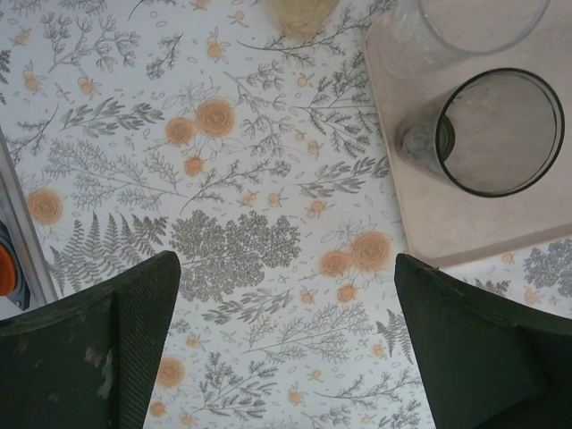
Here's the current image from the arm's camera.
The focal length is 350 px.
- Depth estimate for the point at (133, 178), please.
- From where the picture was taken, the point at (133, 178) is about 38.0 cm away.
- The smoky grey plastic tumbler at pixel (500, 130) — depth?
- The smoky grey plastic tumbler at pixel (500, 130) lies at roughly 28.2 cm from the camera.
- Estimate depth: the point at (18, 121).
- The distance between the lens and the point at (18, 121) is 37.0 cm.
